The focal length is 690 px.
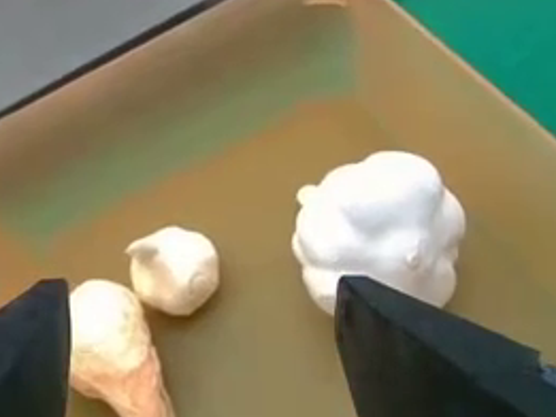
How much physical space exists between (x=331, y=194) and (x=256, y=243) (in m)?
0.07

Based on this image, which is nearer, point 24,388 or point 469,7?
point 24,388

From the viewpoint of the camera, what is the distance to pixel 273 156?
0.32m

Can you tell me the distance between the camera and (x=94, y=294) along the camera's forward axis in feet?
0.82

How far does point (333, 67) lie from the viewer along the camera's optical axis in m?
0.32

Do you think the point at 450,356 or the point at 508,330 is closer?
the point at 450,356

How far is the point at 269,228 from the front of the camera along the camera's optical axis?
0.976ft

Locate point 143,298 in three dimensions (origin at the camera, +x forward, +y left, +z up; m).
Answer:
(0.265, 0.053, -0.035)

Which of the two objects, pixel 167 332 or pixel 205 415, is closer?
pixel 205 415

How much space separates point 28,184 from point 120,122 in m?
0.05

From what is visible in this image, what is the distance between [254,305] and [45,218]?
0.345 ft

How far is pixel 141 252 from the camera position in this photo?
0.26m

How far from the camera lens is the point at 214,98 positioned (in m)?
0.31

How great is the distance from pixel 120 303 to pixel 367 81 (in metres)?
0.15

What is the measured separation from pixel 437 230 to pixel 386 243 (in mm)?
19

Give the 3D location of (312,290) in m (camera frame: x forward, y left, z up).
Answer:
(0.239, -0.010, -0.027)

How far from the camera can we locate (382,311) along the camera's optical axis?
94 millimetres

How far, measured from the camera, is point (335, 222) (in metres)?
0.23

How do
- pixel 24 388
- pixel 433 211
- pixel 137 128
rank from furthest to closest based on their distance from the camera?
1. pixel 137 128
2. pixel 433 211
3. pixel 24 388

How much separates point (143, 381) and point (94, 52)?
164.5 centimetres

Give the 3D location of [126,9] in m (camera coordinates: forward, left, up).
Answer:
(1.839, 0.413, 0.546)

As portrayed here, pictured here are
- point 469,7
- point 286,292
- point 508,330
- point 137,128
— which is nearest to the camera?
point 508,330

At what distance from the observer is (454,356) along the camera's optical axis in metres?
0.08
